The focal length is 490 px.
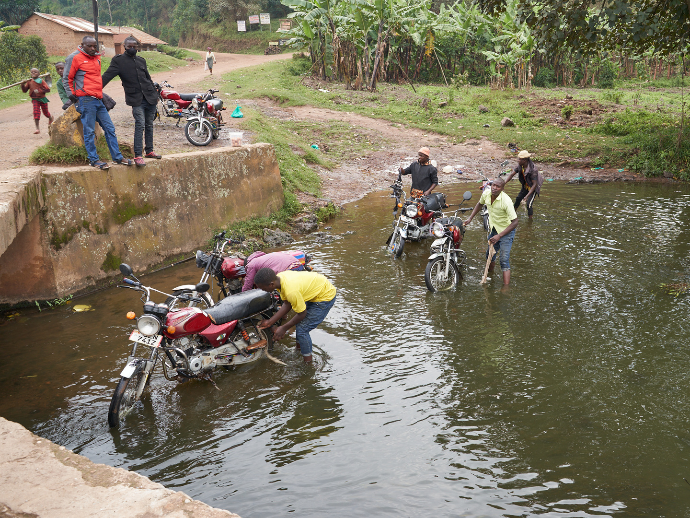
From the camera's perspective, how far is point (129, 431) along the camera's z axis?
191 inches

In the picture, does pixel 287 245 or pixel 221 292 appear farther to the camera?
pixel 287 245

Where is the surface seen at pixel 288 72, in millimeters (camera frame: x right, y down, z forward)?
(-3471, -11507, 30359)

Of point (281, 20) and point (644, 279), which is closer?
point (644, 279)

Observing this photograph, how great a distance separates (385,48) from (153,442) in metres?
31.3

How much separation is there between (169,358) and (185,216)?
496cm

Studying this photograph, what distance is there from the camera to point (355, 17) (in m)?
24.6

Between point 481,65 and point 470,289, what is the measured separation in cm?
3068

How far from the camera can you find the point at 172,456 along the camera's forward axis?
4508mm

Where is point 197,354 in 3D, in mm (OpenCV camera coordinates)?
(-1616, 1040, 5383)

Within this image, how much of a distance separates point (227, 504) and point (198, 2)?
57.6 meters

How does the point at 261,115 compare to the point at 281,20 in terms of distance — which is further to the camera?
the point at 281,20

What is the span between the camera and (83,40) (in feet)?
24.4

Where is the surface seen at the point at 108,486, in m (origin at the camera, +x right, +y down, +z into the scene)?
(-1.58, 1.52, 3.28)

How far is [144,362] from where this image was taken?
5.00 meters

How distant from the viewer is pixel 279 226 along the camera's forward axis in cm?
1122

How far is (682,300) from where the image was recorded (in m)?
7.25

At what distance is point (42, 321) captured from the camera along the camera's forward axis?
7199 mm

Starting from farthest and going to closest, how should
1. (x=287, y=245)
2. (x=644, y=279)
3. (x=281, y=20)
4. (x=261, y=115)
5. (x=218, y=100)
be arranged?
(x=281, y=20), (x=261, y=115), (x=218, y=100), (x=287, y=245), (x=644, y=279)

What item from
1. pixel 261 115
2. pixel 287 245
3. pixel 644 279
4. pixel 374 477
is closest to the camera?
pixel 374 477

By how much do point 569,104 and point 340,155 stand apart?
40.6 ft

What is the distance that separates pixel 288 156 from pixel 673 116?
16.5 m

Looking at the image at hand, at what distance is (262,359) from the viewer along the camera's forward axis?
6.13 metres
